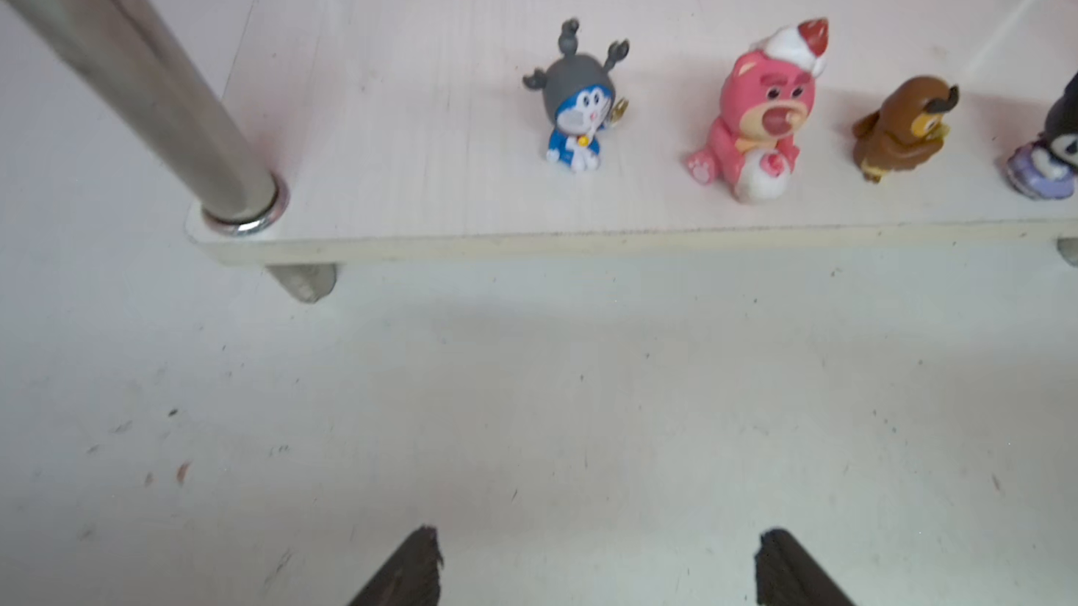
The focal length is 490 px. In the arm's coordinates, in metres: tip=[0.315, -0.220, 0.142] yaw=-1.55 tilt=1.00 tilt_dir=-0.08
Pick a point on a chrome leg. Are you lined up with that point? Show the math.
Chrome leg: pixel (307, 280)
Going straight down, the gripper lands at: (548, 571)
Gap right in the picture ≈ -0.121 m
Gap up in the picture ≈ 0.113 m
Picture right, in the arm's axes = (cos(yaw), sin(yaw)) = (cos(-1.55), sin(-1.55)) = (0.021, -1.000)
Picture up, in the arm's axes = (-sin(yaw), cos(yaw)) = (1.000, 0.021)
Move = gap right * picture right + gap up * picture up = -0.121 * (0.021, -1.000) + 0.113 * (1.000, 0.021) = (0.110, 0.123) m
Goal = tip + move = (0.315, -0.220) + (0.110, 0.123) = (0.425, -0.097) m
Length of the move = sqrt(0.110^2 + 0.123^2) = 0.165 m
Lined up (within 0.02 m)? 0.165 >= 0.02, so no
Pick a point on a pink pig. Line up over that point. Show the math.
Pink pig: pixel (748, 155)
Going straight down, the gripper lands at: (548, 571)
Gap right in the picture ≈ 0.069 m
Gap up in the picture ≈ 0.140 m
Picture right, in the arm's axes = (cos(yaw), sin(yaw)) = (cos(-1.55), sin(-1.55)) = (0.021, -1.000)
Picture up, in the arm's axes = (-sin(yaw), cos(yaw)) = (1.000, 0.021)
Move = gap right * picture right + gap up * picture up = 0.069 * (0.021, -1.000) + 0.140 * (1.000, 0.021) = (0.141, -0.066) m
Goal = tip + move = (0.315, -0.220) + (0.141, -0.066) = (0.456, -0.286) m
Length of the move = sqrt(0.141^2 + (-0.066)^2) = 0.156 m
Lined up before the move (within 0.02 m)? 0.156 >= 0.02, so no
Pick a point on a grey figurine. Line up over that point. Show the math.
Grey figurine: pixel (576, 84)
Going straight down, the gripper lands at: (548, 571)
Gap right in the picture ≈ -0.005 m, after correcting for the viewing angle (in raw pixels, the point is right of the landing spot)
Gap up in the picture ≈ 0.149 m
Picture right, in the arm's axes = (cos(yaw), sin(yaw)) = (cos(-1.55), sin(-1.55)) = (0.021, -1.000)
Picture up, in the arm's axes = (-sin(yaw), cos(yaw)) = (1.000, 0.021)
Move = gap right * picture right + gap up * picture up = -0.005 * (0.021, -1.000) + 0.149 * (1.000, 0.021) = (0.149, 0.008) m
Goal = tip + move = (0.315, -0.220) + (0.149, 0.008) = (0.464, -0.212) m
Length of the move = sqrt(0.149^2 + 0.008^2) = 0.149 m
Lined up before the move (within 0.02 m)? 0.149 >= 0.02, so no
